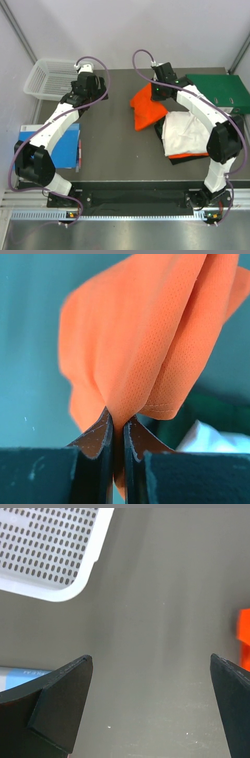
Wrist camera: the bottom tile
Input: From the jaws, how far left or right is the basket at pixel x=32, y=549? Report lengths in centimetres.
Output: Left 20 cm.
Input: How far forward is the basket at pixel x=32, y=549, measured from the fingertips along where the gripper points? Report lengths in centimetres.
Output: Approx. 24 cm.
